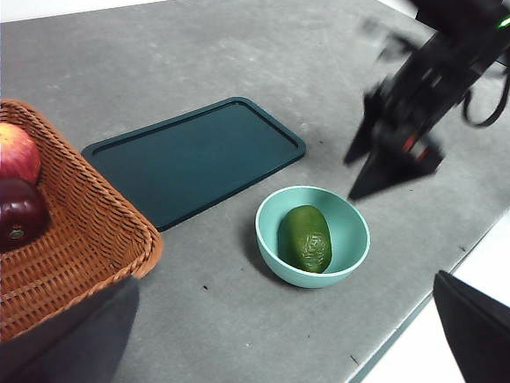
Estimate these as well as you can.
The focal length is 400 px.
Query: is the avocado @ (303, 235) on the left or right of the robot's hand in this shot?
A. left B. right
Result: B
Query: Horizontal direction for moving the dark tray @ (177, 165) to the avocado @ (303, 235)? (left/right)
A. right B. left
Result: A
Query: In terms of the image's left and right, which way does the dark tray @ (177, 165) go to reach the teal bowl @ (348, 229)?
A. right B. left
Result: A
